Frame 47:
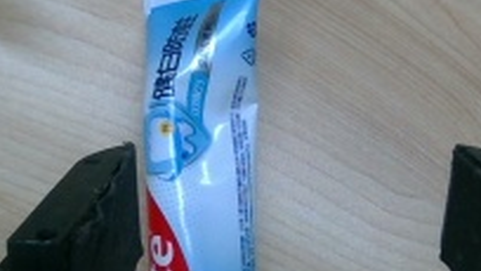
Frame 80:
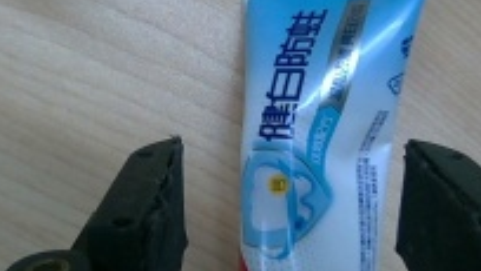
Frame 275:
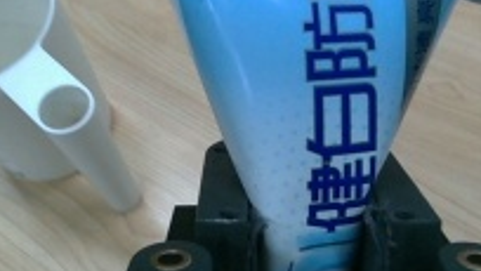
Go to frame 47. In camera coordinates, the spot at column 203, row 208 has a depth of 18.8 cm.
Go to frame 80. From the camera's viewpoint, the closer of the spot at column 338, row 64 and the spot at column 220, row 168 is the spot at column 338, row 64.
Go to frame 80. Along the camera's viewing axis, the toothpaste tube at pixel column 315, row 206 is 13.9 cm out.
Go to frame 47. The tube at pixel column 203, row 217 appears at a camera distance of 18.7 cm.
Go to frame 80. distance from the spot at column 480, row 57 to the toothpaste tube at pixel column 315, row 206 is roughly 8.7 cm
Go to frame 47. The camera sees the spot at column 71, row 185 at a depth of 8.4 cm.
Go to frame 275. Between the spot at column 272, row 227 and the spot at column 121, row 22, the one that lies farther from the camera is the spot at column 121, row 22.
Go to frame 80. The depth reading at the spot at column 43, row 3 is 15.7 cm.
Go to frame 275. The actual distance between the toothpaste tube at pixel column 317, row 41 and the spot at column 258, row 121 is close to 1.4 cm.
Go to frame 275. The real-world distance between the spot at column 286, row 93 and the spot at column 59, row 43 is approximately 18.0 cm.
